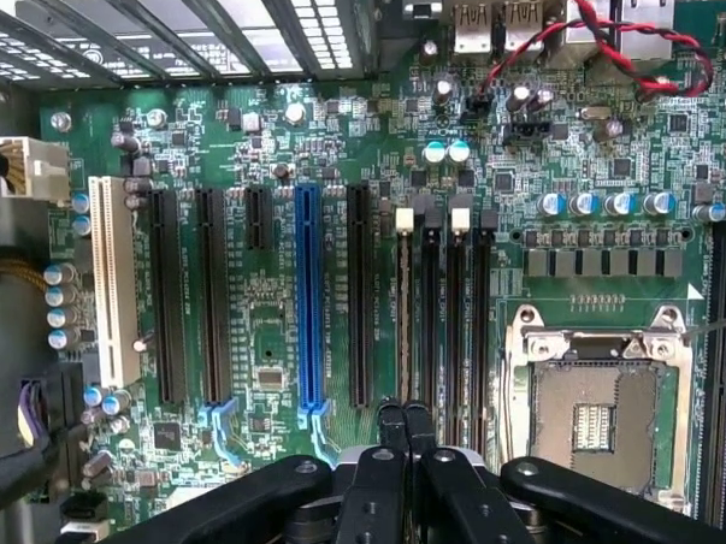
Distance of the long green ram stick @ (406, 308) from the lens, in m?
0.193 m
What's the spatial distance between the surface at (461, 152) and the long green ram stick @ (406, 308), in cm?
6.5 cm
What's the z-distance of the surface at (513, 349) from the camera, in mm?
193 mm
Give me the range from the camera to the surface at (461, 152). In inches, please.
7.1 in
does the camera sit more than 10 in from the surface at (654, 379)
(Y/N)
N
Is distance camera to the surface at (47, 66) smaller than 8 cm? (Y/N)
N
